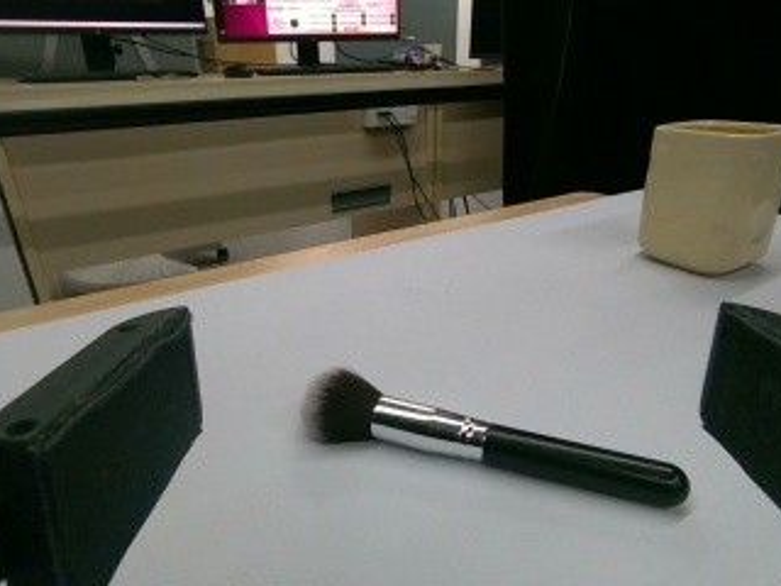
Where, right or left, would the cup be in a top-bottom flipped copy of the picture? Answer: right
If this photo were rotated a quarter turn anticlockwise, which part would the cup end up in, bottom or top? Answer: top
Is the arm less likely to bump nearby things while moving the stiff metal ferrule than while moving the cup? Answer: yes
If a second camera were placed far out along the first camera's view direction, facing back at it, which object would it see as more distant, the black handle or the cup? Answer: the black handle
In a top-to-bottom list of what's in the photo, would the black handle be placed after the cup? Answer: yes
Flicking between left and right images of a stereo camera here, which would appear to jump less: the black handle or the cup? Answer: the cup
